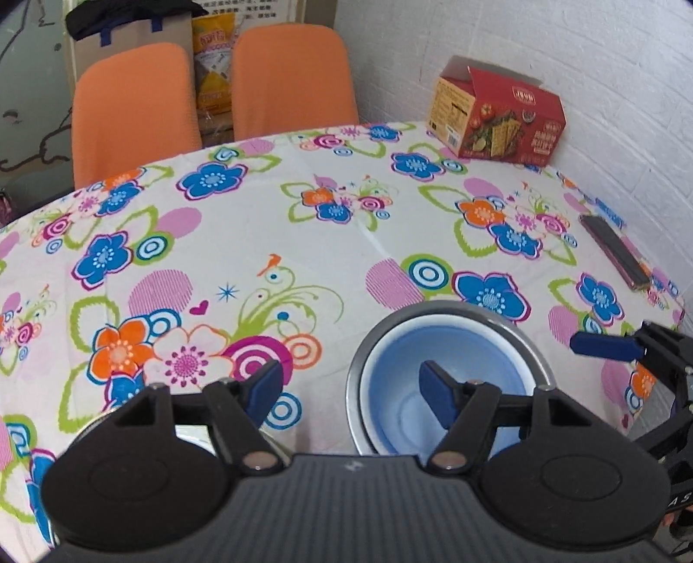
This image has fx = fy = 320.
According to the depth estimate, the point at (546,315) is 11.2 inches from the camera.
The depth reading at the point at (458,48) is 23.9 inches.
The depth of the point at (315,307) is 10.1 inches.
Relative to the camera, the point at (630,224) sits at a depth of 16.7 inches.
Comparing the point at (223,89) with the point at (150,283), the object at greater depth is the point at (223,89).
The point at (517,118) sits 16.9 inches from the camera.
